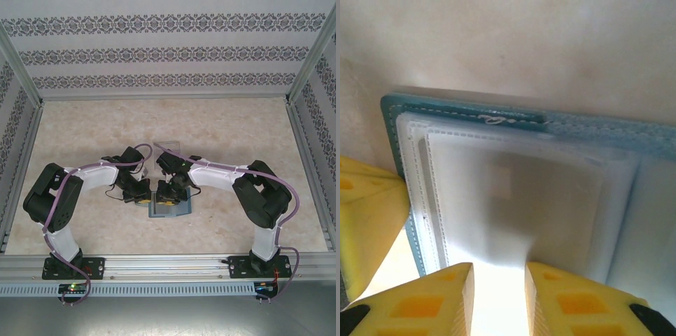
[request] How far do I need to slide sideways to line up with the pale grey credit card located at (540, 189)?
[reply] right: 1.2 centimeters
[request] distance camera the pale grey credit card located at (540, 189)
[reply] 8.2 centimeters
